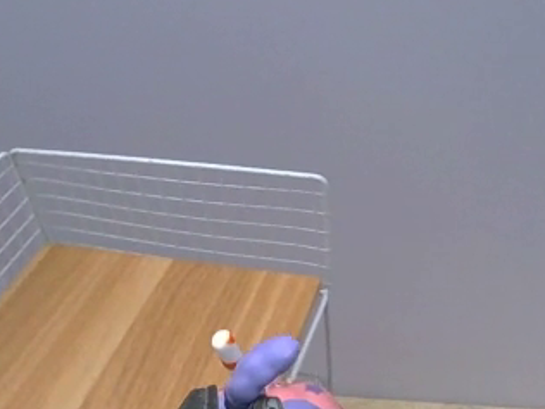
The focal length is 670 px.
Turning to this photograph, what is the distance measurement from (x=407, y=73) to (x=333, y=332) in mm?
322

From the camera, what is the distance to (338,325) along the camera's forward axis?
75.3cm

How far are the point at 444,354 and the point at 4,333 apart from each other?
521 millimetres

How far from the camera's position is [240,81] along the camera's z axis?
23.38 inches

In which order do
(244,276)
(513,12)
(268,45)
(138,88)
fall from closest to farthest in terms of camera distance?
(244,276)
(513,12)
(268,45)
(138,88)

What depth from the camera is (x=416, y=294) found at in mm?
707

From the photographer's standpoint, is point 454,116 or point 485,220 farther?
point 485,220

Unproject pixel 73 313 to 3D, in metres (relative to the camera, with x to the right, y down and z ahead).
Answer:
(-0.116, 0.063, 0.387)

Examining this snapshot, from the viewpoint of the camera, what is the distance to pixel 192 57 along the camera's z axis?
23.16 inches

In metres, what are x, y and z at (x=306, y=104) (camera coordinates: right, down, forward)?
(0.029, -0.084, 0.596)

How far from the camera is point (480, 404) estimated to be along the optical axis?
793 mm

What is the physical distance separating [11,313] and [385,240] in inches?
15.20

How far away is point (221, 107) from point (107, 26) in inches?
4.54

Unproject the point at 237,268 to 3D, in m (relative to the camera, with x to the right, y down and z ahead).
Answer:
(-0.021, 0.039, 0.406)

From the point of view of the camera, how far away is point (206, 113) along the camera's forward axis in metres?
0.619

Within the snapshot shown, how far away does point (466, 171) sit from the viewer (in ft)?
1.997

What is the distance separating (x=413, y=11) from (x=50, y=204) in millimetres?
306

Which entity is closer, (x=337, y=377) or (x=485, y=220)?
(x=485, y=220)

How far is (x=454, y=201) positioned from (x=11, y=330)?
41.3 cm

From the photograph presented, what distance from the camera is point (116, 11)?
576 millimetres

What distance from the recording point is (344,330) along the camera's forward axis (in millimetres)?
756

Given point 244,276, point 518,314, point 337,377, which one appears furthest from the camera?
point 337,377

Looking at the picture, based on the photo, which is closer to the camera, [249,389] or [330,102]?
[249,389]
